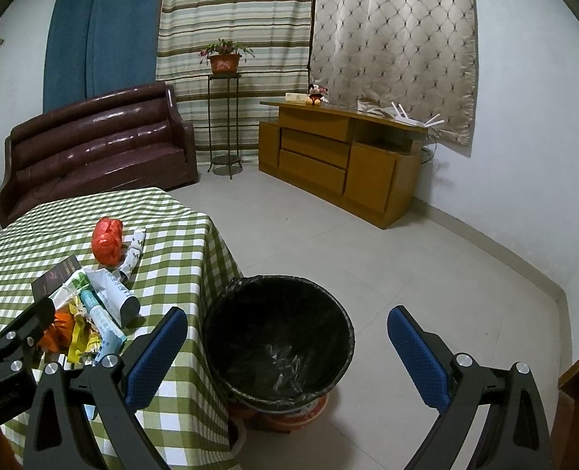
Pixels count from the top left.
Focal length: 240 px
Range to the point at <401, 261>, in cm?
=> 123.1 centimetres, roughly.
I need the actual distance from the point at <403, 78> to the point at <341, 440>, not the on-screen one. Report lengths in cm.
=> Somewhere around 206.4 centimetres.
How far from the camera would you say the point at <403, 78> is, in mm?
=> The camera is 1371 millimetres from the point at <403, 78>.
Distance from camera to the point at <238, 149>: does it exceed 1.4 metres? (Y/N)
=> Y.
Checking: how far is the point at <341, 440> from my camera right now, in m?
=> I'd say 0.508 metres.
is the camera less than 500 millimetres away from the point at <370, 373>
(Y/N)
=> N.
